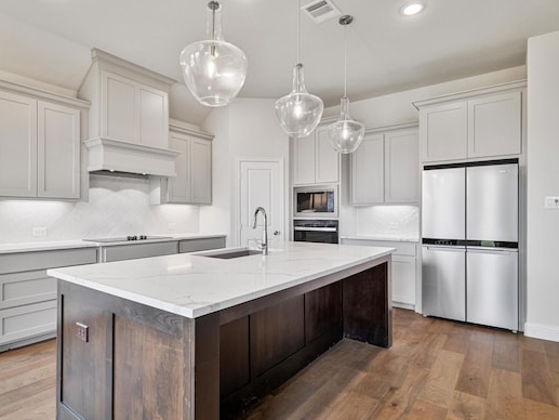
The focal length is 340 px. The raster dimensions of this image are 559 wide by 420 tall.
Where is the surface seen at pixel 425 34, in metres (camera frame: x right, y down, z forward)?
(1.38, -1.67, 3.30)

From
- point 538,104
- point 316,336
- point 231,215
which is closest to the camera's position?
point 316,336

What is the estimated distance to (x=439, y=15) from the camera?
2.99m

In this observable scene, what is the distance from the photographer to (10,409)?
6.59 feet

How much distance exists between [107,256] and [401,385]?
293cm

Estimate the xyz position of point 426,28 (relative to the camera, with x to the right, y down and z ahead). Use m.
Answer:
(1.35, -1.67, 3.20)

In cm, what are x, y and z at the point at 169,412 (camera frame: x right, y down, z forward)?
(-42, 77, 127)

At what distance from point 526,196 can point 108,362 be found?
400 centimetres

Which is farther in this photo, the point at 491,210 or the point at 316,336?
the point at 491,210

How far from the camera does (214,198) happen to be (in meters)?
5.10

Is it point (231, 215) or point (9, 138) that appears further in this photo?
point (231, 215)

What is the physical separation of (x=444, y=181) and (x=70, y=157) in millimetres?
4054

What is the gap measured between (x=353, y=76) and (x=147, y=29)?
244 cm

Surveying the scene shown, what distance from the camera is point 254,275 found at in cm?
174

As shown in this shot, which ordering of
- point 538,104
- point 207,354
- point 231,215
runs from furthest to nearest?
1. point 231,215
2. point 538,104
3. point 207,354

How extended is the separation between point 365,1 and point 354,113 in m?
2.44

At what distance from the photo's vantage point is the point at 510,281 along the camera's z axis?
3.53 meters

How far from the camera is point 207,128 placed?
5240 mm

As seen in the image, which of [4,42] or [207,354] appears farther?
[4,42]

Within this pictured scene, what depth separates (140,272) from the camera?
1.76m

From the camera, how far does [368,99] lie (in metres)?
5.06

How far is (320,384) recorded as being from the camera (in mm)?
2375

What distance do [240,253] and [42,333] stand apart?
2.05 metres
